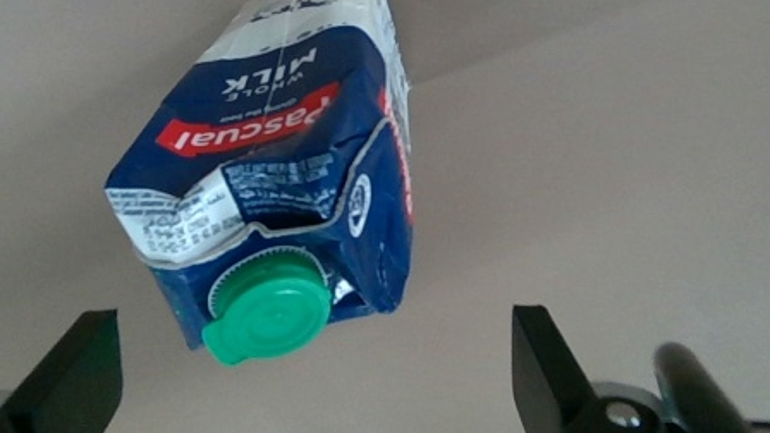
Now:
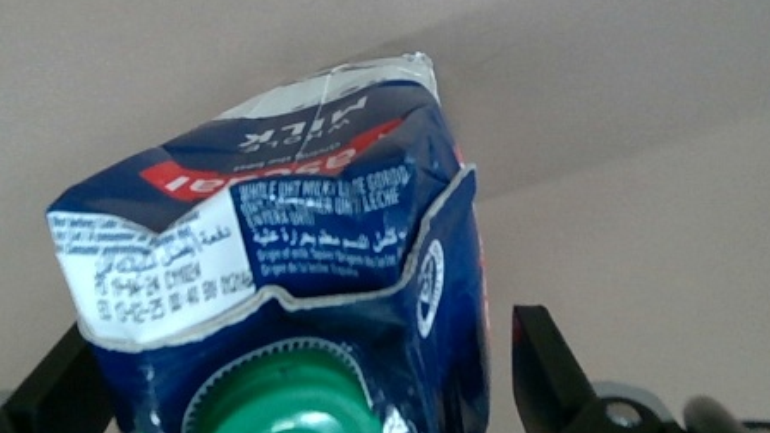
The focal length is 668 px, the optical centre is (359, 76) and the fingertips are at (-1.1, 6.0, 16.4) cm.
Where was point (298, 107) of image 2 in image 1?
[265, 48]
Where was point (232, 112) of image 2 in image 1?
[214, 51]
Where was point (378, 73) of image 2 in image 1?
[327, 14]
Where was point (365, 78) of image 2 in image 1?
[316, 21]
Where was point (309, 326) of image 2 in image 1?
[281, 242]
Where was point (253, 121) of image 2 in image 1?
[231, 62]
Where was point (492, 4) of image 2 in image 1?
out of view
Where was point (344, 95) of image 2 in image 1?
[300, 39]
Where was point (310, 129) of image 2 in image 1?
[274, 78]
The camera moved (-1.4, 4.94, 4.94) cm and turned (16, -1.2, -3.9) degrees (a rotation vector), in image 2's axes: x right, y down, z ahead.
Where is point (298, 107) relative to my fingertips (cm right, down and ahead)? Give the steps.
Match in image 1: (265, 48)
Lens distortion: small
Corrected for the turn = (265, 48) rotated by (-16, 1.2, 3.9) degrees = (273, 231)
Shift in y = 231 - 107 = 124 px
Pixels from centre = 231 - 76 = 155 px
Depth = (focal length * move down - pixels from centre * move ahead) / shift = (668 * 4.94 - 155 * 4.94) / 124 = (3299.92 - 765.7) / 124 = 2534.22 / 124 = 20.4 cm
Right of the camera = (x - centre x) * depth / focal length = (298 - 359) * 20.4 / 668 = -1.9 cm
Down from the camera = (y - centre y) * depth / focal length = (107 - 76) * 20.4 / 668 = 0.9 cm
Offset = (right, down, depth) - fingertips = (-1.9, 0.9, 20.4) - (-1.1, 6.0, 16.4) = (-0.8, -5.1, 4.0) cm
Would the fingertips close on that exact spot? no
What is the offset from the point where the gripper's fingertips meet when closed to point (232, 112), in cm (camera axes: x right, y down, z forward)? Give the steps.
Match in image 1: (214, 51)
Lens distortion: small
Corrected for the turn = (214, 51) rotated by (-16, 1.2, 3.9) degrees = (221, 231)
Shift in y = 231 - 112 = 119 px
Pixels from centre = 231 - 76 = 155 px
Depth = (focal length * move down - pixels from centre * move ahead) / shift = (668 * 4.94 - 155 * 4.94) / 119 = (3299.92 - 765.7) / 119 = 2534.22 / 119 = 21.3 cm
Right of the camera = (x - centre x) * depth / focal length = (232 - 359) * 21.3 / 668 = -4.0 cm
Down from the camera = (y - centre y) * depth / focal length = (112 - 76) * 21.3 / 668 = 1.1 cm
Offset = (right, down, depth) - fingertips = (-4.0, 1.1, 21.3) - (-1.1, 6.0, 16.4) = (-2.9, -4.9, 4.9) cm
Would the fingertips close on that exact spot? no
